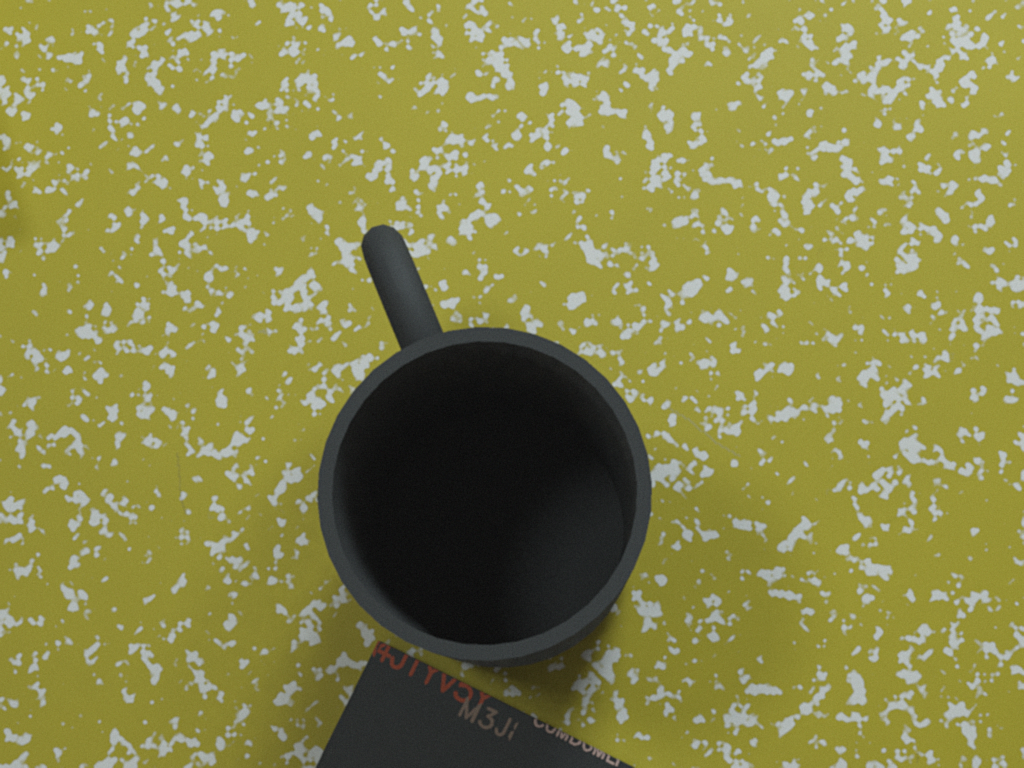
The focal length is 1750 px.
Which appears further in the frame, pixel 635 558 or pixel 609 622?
pixel 609 622

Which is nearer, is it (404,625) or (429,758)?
(404,625)

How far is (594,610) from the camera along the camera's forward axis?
347mm

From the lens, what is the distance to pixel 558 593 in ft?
1.432

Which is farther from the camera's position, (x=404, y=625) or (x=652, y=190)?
(x=652, y=190)

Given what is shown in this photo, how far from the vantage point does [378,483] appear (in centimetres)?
42.5

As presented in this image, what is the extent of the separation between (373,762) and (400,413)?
9.0 centimetres

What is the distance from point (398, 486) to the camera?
44.2 cm

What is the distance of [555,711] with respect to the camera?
43.5cm

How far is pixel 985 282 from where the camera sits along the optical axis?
451 mm

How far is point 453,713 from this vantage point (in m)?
0.426

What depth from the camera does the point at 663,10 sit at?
1.531 feet

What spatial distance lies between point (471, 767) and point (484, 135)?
0.535 ft

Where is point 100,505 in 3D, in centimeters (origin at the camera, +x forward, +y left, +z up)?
(44.8, 10.5, -3.1)

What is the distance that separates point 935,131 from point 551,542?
14.8 centimetres

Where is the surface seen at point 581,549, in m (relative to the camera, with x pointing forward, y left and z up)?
(0.438, -0.017, -0.041)

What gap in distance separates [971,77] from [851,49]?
1.27 inches
